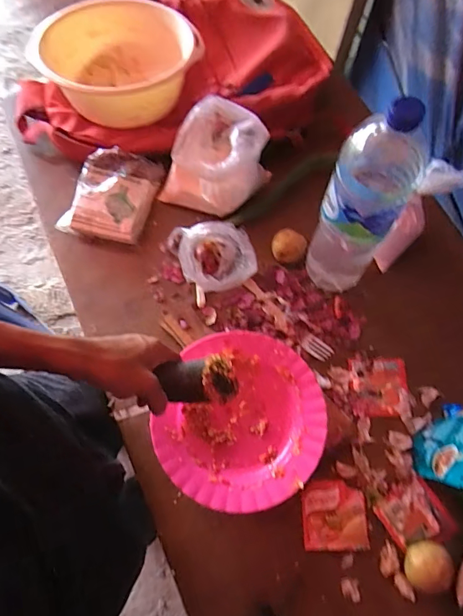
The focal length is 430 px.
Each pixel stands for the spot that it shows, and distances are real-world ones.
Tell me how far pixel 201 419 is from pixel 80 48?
68.3cm

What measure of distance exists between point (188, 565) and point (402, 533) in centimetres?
27.3

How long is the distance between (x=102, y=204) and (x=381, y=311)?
1.504ft

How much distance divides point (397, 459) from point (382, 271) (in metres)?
0.278

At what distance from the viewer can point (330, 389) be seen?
1.975ft

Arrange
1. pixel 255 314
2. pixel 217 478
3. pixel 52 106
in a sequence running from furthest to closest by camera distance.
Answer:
1. pixel 52 106
2. pixel 255 314
3. pixel 217 478

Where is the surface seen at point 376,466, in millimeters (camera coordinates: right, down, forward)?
(192, 209, 566)

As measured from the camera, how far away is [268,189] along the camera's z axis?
734 millimetres

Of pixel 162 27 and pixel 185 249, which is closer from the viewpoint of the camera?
pixel 185 249

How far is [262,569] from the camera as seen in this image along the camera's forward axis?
538mm

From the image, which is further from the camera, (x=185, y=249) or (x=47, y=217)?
(x=47, y=217)

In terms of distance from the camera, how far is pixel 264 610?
52.2cm

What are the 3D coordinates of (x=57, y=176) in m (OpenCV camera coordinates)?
(-0.295, -0.225, 0.729)

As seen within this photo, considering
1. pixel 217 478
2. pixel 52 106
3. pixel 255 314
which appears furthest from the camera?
pixel 52 106

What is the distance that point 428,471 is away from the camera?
52.4 centimetres

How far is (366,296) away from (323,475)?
27.3cm

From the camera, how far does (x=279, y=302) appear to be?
0.649 metres

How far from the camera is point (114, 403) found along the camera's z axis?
1.959 feet

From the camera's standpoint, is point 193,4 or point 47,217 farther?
point 193,4

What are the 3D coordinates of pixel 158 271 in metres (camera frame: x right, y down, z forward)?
(-0.115, -0.057, 0.669)

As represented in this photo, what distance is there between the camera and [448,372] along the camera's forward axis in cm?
62.9

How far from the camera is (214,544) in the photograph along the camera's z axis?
549 mm

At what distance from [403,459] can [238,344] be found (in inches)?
10.45
